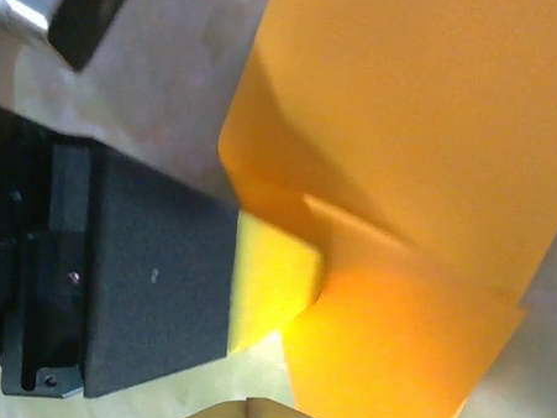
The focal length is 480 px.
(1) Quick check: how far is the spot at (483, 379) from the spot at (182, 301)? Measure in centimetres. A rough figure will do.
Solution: 8
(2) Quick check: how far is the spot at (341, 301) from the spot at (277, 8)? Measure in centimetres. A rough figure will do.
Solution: 9
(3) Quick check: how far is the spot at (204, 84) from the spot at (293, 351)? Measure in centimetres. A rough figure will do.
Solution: 10
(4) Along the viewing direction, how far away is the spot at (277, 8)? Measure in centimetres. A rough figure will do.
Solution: 16
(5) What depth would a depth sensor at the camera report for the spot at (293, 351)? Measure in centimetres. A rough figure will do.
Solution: 15
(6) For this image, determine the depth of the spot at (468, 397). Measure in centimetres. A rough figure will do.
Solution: 12
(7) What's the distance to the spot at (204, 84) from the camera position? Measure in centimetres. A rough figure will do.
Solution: 17
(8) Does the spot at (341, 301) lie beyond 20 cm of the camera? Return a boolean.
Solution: false
